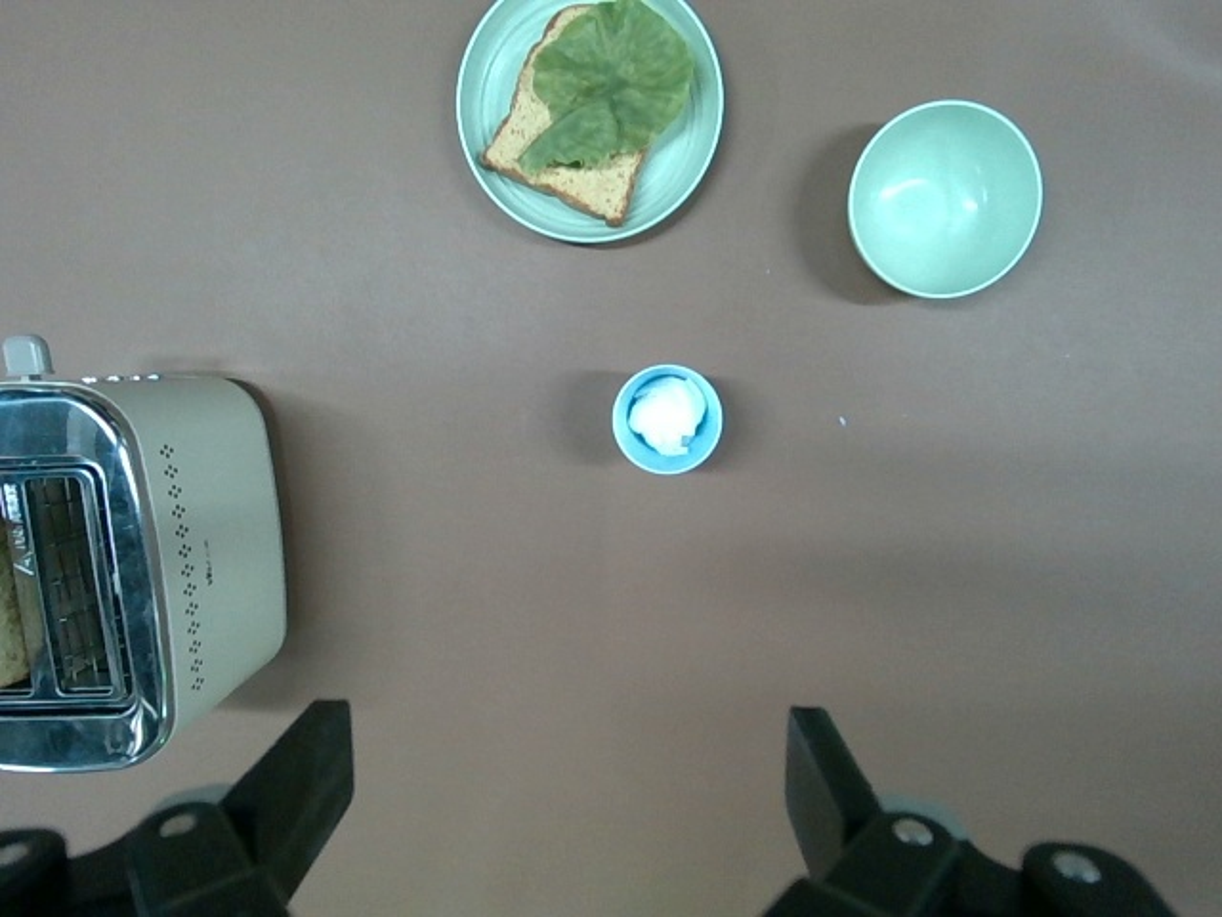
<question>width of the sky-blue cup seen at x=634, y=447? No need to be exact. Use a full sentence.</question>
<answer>To grasp the sky-blue cup seen at x=634, y=447, the gripper must open about 8 cm.</answer>
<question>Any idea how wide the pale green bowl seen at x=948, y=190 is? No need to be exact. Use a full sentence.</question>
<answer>Measured across, the pale green bowl seen at x=948, y=190 comes to 13 cm.</answer>
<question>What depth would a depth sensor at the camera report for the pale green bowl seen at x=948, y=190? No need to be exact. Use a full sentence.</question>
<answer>From where the picture was taken, the pale green bowl seen at x=948, y=190 is about 55 cm away.</answer>
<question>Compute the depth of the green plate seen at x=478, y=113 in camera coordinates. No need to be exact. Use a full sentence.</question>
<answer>The camera sees the green plate seen at x=478, y=113 at a depth of 55 cm.</answer>
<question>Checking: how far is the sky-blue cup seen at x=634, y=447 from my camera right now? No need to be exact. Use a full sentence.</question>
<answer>In camera coordinates, the sky-blue cup seen at x=634, y=447 has a depth of 56 cm.</answer>
